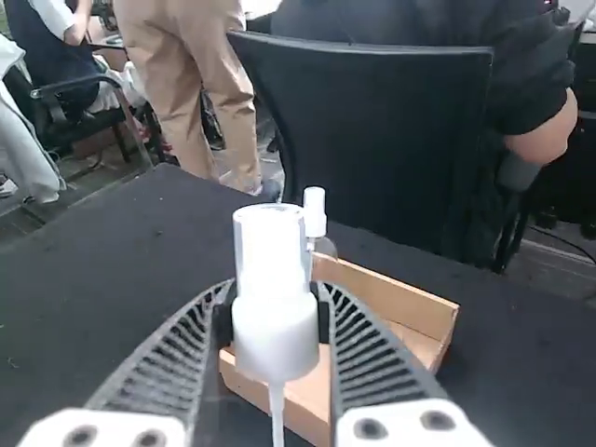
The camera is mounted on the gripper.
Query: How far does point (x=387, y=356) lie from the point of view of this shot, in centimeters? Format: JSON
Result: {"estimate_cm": 9.7}
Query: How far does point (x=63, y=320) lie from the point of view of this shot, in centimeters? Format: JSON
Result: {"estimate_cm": 44.4}
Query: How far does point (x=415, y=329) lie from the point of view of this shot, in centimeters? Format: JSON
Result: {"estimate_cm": 39.1}
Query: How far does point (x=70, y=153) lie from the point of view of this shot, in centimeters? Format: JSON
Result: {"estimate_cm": 219.8}
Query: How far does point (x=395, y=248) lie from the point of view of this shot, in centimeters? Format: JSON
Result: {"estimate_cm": 48.5}
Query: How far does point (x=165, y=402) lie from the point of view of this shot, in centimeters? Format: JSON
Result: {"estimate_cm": 8.4}
